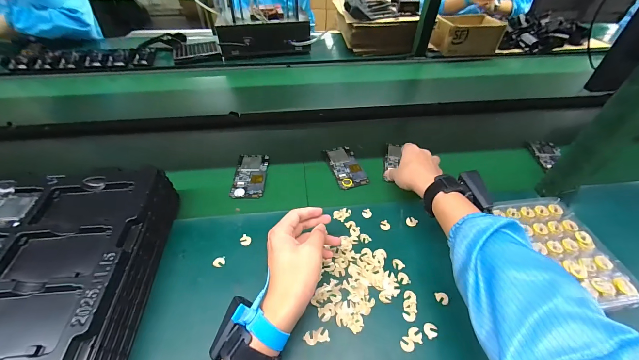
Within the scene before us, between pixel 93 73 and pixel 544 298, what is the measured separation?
4.493 feet

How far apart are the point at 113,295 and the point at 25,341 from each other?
0.289ft

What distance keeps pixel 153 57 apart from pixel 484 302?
45.58 inches

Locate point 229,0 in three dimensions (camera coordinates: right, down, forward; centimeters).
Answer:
(-29.4, -58.5, 88.9)

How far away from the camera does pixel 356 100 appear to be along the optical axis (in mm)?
1166

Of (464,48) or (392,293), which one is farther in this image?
(464,48)

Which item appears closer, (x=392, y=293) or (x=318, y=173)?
(x=392, y=293)

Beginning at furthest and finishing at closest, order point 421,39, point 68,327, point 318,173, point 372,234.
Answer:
1. point 421,39
2. point 318,173
3. point 372,234
4. point 68,327

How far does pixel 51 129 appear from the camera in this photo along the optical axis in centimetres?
71.7

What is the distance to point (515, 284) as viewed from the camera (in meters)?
0.272

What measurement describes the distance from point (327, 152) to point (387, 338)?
0.393m

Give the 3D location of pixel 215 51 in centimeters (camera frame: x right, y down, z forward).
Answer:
(-39.7, -48.7, 103.7)

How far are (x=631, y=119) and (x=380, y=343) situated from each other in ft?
1.530

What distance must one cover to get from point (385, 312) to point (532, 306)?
188 mm

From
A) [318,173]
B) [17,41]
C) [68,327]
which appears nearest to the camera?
[68,327]

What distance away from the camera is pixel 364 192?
550mm

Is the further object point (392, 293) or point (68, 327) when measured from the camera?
point (392, 293)

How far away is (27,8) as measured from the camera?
3.288 ft

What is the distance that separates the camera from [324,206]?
524 mm

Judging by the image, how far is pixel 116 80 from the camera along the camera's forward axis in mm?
1094

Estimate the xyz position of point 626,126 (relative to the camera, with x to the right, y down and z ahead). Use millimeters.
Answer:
(440, -76, 391)

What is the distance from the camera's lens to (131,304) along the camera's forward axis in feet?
1.221

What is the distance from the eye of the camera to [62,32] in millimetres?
1071
